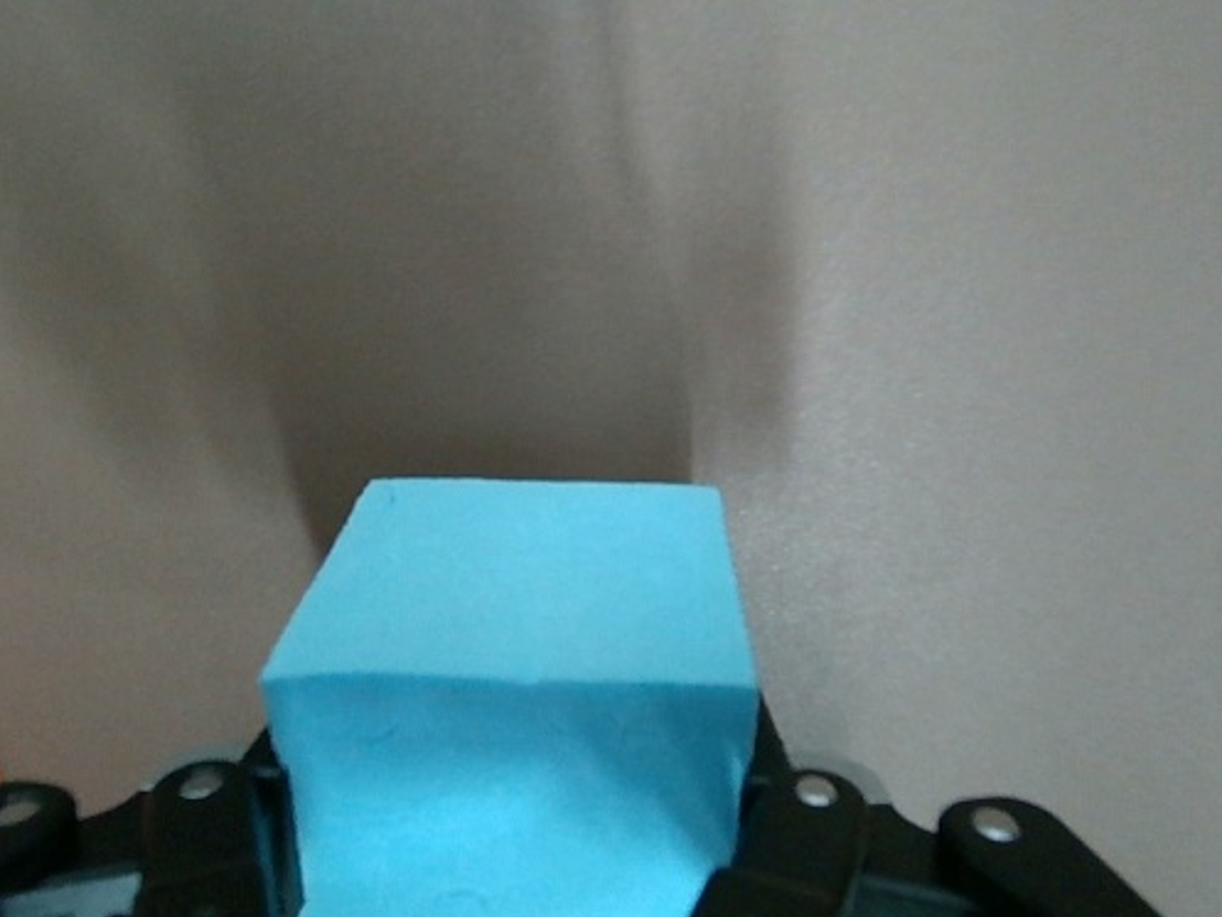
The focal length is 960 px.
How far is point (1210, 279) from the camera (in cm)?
16.8
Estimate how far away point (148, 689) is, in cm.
19.6
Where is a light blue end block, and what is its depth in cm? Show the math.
Position in the image: (507, 679)
Edge pixels: (269, 714), (756, 714)
Span in the image = 756 − 269 = 487 px
Actual span ≈ 5.8 cm
Depth = focal length × actual span / span in the image = 960 × 5.8 / 487 = 11.4 cm
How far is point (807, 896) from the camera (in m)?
0.09
